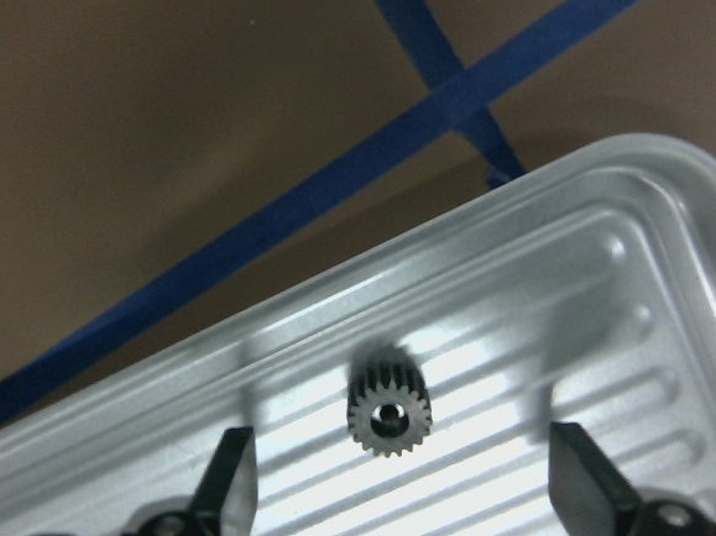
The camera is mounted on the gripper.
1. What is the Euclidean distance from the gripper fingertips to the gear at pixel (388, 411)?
20 mm.
